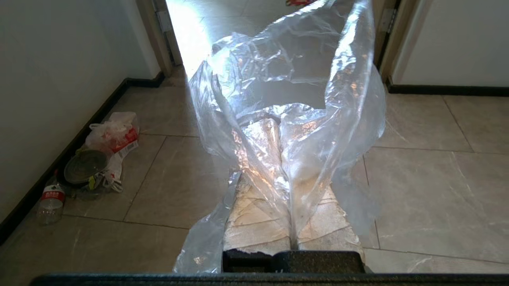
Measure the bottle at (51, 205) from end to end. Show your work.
Physical size ≈ 14.9 cm
Endpoints: (47, 224), (57, 181)
Apparent size = √((57 - 47)² + (224 - 181)²) = 44 px
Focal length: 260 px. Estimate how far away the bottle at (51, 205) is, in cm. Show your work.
Distance from the camera = focal length × physical size / apparent size = 260 × 14.9 / 44 = 88.0 cm
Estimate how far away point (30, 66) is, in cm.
89.1
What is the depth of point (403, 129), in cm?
106.7
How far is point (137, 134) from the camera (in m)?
1.099
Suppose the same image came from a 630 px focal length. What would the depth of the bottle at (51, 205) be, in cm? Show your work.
Distance from the camera = focal length × physical size / apparent size = 630 × 14.9 / 44 = 213.3 cm
